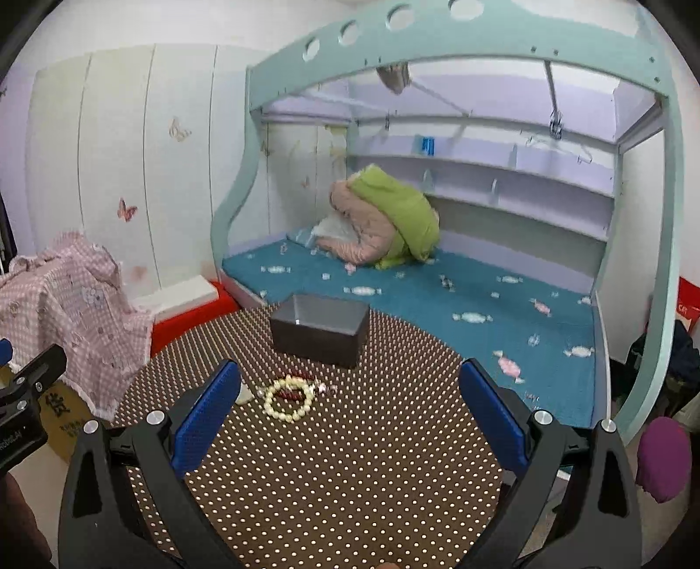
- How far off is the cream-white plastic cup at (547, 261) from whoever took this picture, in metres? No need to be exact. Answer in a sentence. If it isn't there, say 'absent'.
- absent
- Give the pixel coordinates of the brown polka-dot cloth. If it isn't there, say 'absent'.
- (350, 472)
- Check whether the camera can see a teal mattress. Return a boolean.
- true
- Quick one: depth of the dark grey open box, in metres? No need to be exact. Answer in a sentence. If it isn't there, say 'absent'.
- The dark grey open box sits 0.39 m from the camera.
